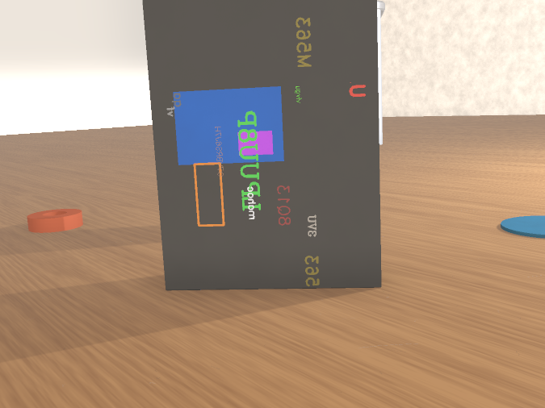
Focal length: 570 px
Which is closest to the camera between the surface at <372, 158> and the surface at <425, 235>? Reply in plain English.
the surface at <372, 158>
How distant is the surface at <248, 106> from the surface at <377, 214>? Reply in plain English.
It comes to 136 millimeters.
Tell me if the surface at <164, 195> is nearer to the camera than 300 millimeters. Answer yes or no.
No.
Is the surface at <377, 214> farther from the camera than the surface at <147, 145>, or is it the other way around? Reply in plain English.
Probably the surface at <147, 145>.
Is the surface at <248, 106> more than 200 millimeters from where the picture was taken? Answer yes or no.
Yes.
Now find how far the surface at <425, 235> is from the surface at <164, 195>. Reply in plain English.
Around 316 millimeters.
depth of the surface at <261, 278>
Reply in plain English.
About 484 millimeters.
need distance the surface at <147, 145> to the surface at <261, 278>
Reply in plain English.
Around 2055 millimeters.
